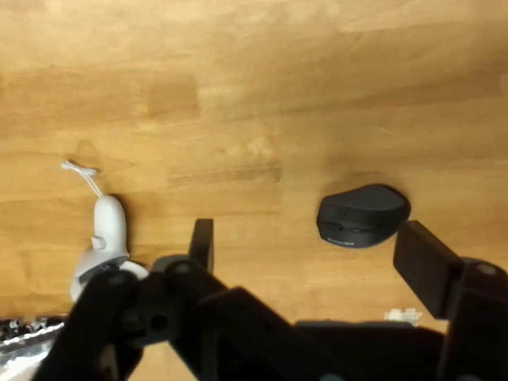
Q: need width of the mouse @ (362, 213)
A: I'd put it at 6.6 centimeters.
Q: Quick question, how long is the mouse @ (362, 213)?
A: Around 10.3 centimeters, longest side.
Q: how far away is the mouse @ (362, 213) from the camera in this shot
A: Its depth is about 42.0 centimeters.
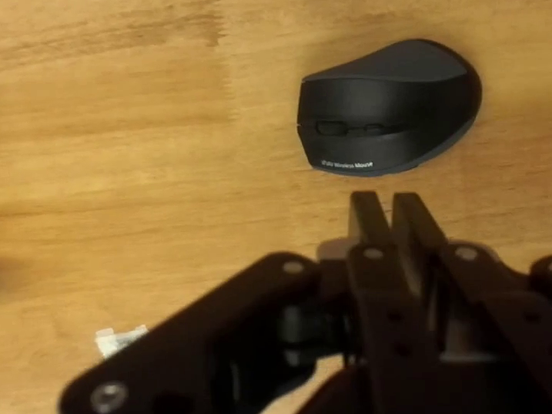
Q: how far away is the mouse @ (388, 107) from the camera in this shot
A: Its depth is about 29.8 centimeters.
